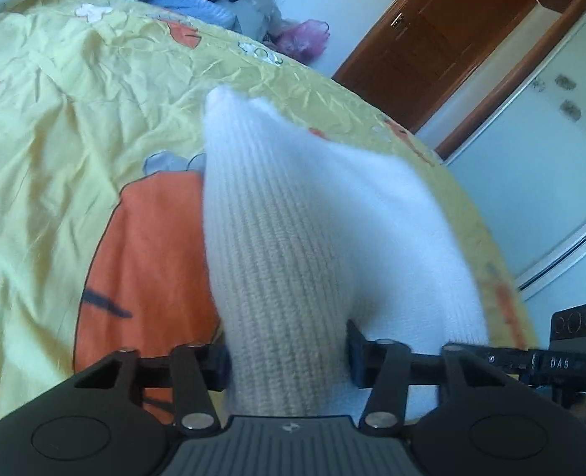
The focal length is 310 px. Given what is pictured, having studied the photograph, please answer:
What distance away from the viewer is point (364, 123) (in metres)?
0.58

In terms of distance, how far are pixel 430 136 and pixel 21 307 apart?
9.080 ft

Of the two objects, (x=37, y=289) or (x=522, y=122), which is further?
(x=522, y=122)

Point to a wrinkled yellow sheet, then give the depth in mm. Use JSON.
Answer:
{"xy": [44, 152], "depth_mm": 159}

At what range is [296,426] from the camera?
0.187 ft

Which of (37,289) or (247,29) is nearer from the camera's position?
(37,289)

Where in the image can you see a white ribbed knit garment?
(294, 226)

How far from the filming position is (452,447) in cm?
4.5

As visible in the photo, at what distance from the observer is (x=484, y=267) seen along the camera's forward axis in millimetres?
512

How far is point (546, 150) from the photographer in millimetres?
930

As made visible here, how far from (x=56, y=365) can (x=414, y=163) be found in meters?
0.66

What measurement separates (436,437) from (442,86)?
2.75 metres

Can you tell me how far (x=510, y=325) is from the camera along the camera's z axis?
43.5 centimetres

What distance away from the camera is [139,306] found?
0.15 metres

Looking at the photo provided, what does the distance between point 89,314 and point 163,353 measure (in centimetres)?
4.4

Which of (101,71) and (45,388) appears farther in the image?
(101,71)

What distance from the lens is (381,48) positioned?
194.5 cm

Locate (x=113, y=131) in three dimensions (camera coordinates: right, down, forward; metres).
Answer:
(-0.142, -0.087, 0.211)

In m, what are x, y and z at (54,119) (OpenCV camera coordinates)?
(-0.182, -0.094, 0.176)
